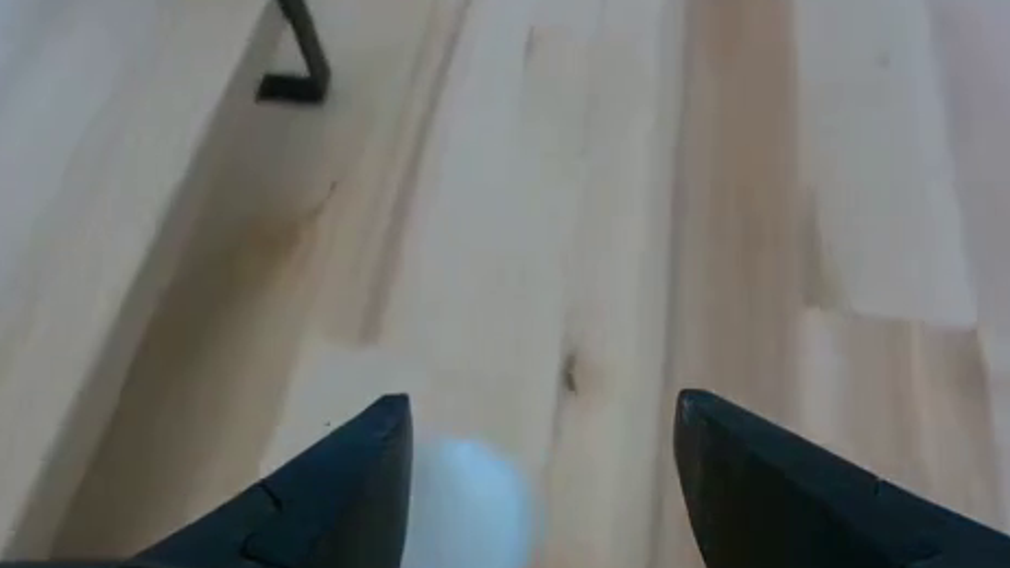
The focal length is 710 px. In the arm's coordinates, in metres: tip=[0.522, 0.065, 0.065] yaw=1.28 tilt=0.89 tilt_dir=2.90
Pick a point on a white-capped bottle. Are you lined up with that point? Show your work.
White-capped bottle: pixel (468, 525)
Where the gripper would land if lowered vertically: (538, 529)
Gap right in the picture ≈ -0.016 m
Gap up in the picture ≈ 0.001 m
Picture right, in the arm's axes = (cos(yaw), sin(yaw)) = (cos(1.28), sin(1.28)) = (0.287, 0.958)
Picture up, in the arm's axes = (-sin(yaw), cos(yaw)) = (-0.958, 0.287)
Move = gap right * picture right + gap up * picture up = -0.016 * (0.287, 0.958) + 0.001 * (-0.958, 0.287) = (-0.006, -0.015) m
Goal = tip + move = (0.522, 0.065) + (-0.006, -0.015) = (0.516, 0.050) m
Length of the move = sqrt((-0.006)^2 + (-0.015)^2) = 0.016 m
Lined up (within 0.02 m)? 0.016 < 0.02, so yes
